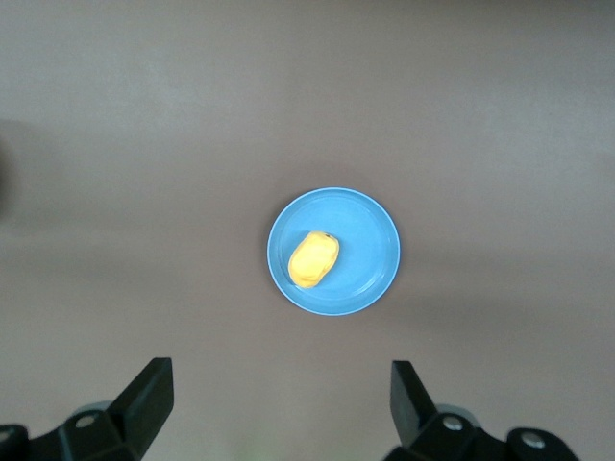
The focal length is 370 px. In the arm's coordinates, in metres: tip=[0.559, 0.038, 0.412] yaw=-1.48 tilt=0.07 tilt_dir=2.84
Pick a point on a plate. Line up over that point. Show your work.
Plate: pixel (369, 268)
Spot straight below the gripper: (306, 223)
Error right in the image: about 0.096 m
Error up in the image: about -0.071 m
Image right, in the arm's axes = (cos(yaw), sin(yaw)) = (cos(-1.48), sin(-1.48)) = (0.091, -0.996)
Image up, in the arm's axes = (-sin(yaw), cos(yaw)) = (0.996, 0.091)
Move = error right * image right + error up * image up = 0.096 * (0.091, -0.996) + (-0.071) * (0.996, 0.091) = (-0.062, -0.102) m
Target = tip + move = (0.559, 0.038) + (-0.062, -0.102) = (0.497, -0.064) m
Distance to move = sqrt((-0.062)^2 + (-0.102)^2) = 0.119 m
Already lined up (within 0.02 m)? 0.119 >= 0.02, so no
